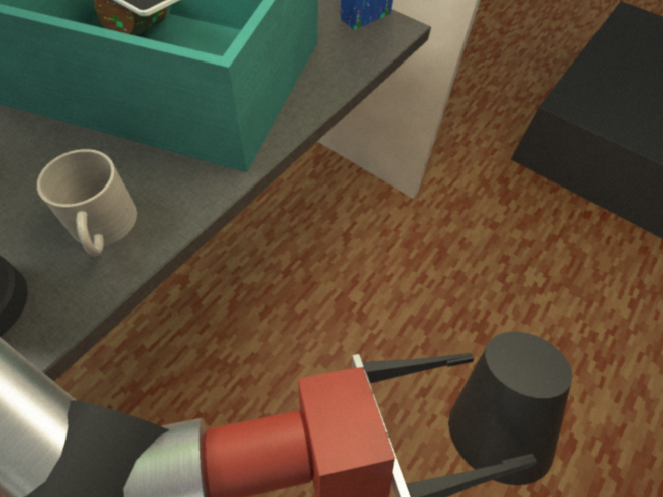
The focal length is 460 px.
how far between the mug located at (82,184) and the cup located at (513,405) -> approx. 524mm
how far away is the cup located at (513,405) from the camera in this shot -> approx. 316mm
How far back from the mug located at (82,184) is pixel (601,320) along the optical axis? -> approx. 707mm
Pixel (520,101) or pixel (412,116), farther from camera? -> pixel (520,101)
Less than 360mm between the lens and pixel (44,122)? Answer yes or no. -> no
